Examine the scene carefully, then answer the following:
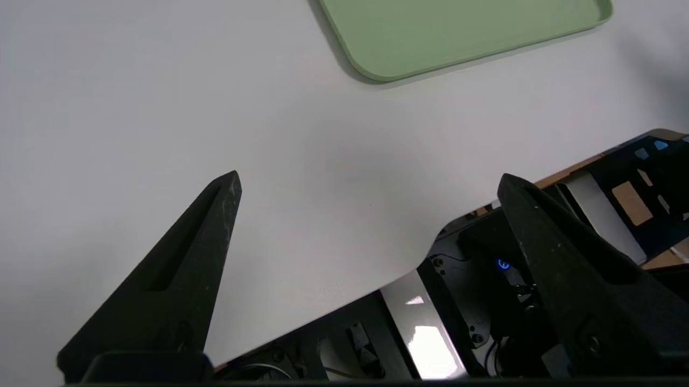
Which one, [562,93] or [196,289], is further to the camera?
[562,93]

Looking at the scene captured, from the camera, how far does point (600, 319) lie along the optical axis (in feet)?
0.247

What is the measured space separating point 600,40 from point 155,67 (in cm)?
50.6

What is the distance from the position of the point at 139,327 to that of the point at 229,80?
0.906ft

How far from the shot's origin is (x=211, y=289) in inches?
3.69

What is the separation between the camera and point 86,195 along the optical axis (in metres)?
0.250

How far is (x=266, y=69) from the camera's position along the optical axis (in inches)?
12.41

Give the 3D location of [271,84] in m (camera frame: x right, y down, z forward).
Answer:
(-0.065, -0.100, 0.311)

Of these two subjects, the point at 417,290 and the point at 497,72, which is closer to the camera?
the point at 417,290

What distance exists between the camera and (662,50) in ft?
1.459

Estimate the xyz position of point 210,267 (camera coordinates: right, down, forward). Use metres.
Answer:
(-0.036, 0.019, 0.094)

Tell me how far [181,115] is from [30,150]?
10.7cm

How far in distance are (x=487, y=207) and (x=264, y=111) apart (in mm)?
227

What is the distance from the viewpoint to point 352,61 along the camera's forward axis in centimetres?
32.8

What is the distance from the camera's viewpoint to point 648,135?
1.292 ft

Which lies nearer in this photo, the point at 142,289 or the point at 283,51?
the point at 142,289

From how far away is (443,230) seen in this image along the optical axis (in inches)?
12.08
